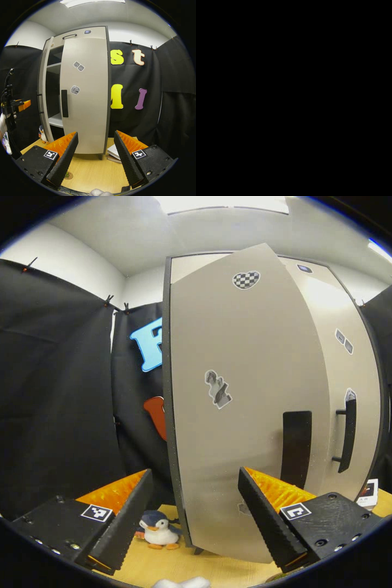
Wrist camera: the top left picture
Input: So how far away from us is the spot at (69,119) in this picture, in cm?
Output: About 43.8 cm.
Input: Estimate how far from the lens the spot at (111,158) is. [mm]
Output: The depth is 463 mm.
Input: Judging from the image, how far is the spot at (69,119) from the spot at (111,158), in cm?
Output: Close to 48.3 cm.
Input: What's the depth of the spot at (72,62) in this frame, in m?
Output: Roughly 0.400 m from the viewpoint.
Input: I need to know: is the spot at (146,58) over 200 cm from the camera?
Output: No.
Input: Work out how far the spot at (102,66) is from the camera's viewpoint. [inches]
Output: Roughly 15.6 in.
